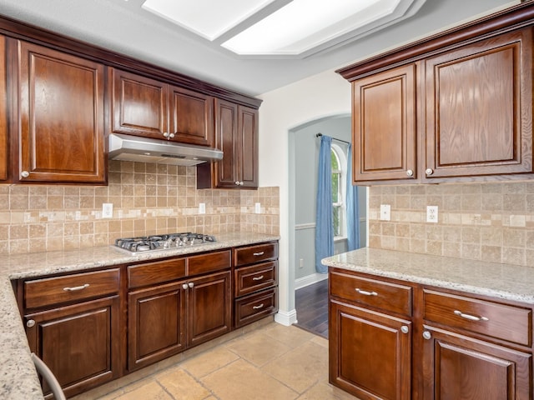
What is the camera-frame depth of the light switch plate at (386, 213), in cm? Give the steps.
Edge pixels: (385, 204), (385, 220)
Physical size parallel to the image plane ≈ 13.4 cm
Apparent size = 220 - 204 = 16 px
Focal length ≈ 300 px
Depth = focal length × physical size / apparent size = 300 × 13.4 / 16 = 251.2 cm
